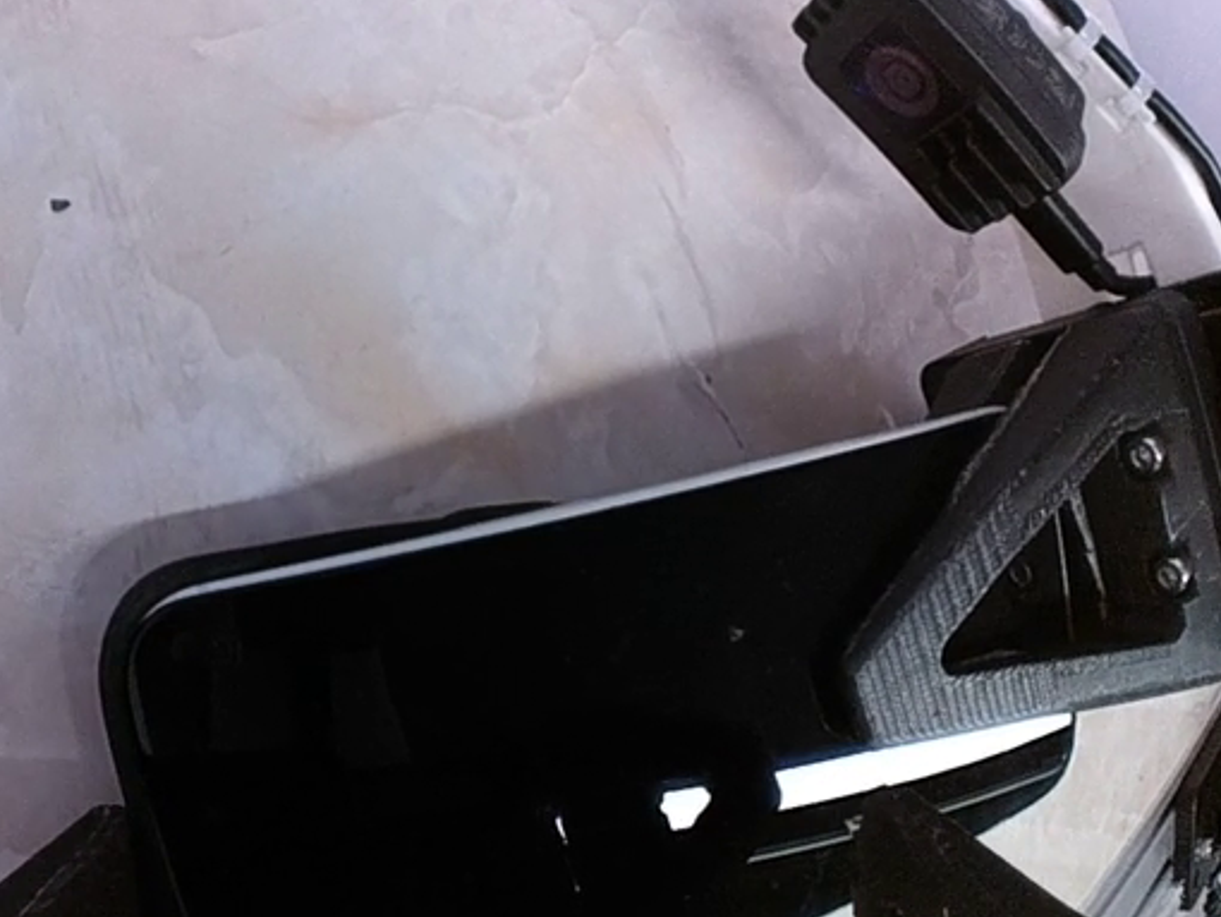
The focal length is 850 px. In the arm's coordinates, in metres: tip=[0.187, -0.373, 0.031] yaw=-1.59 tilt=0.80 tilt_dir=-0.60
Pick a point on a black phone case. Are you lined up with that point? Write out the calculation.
Black phone case: pixel (118, 628)
Spot straight below the gripper: (483, 846)
Offset right in the image ≈ -0.042 m
Offset up in the image ≈ 0.028 m
Image right, in the arm's axes = (cos(yaw), sin(yaw)) = (cos(-1.59), sin(-1.59)) = (-0.019, -1.000)
Image up, in the arm's axes = (-sin(yaw), cos(yaw)) = (1.000, -0.019)
Move = offset right × image right + offset up × image up = -0.042 × (-0.019, -1.000) + 0.028 × (1.000, -0.019) = (0.029, 0.041) m
Goal = tip + move = (0.187, -0.373) + (0.029, 0.041) = (0.216, -0.332) m
Length of the move = √(0.029² + 0.041²) = 0.050 m
Lined up (within 0.02 m)? 0.050 ≥ 0.02, so no
